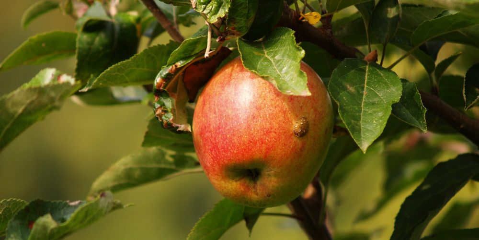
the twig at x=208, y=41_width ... 0.2cm.
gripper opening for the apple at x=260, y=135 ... 7.6cm.
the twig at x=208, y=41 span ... 1.7cm.
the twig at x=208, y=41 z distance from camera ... 39.6cm.
